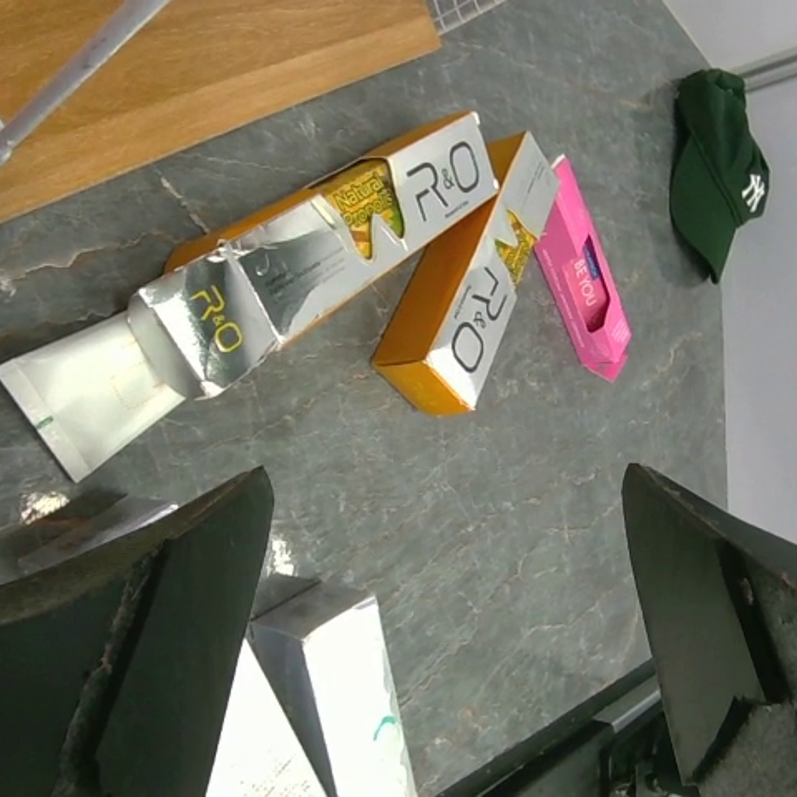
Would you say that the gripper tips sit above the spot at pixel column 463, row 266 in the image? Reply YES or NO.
NO
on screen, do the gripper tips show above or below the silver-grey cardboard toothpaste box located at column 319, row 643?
above
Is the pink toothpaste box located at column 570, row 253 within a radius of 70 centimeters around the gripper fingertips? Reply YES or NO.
YES
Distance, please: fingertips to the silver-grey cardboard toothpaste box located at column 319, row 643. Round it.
approx. 16 centimeters
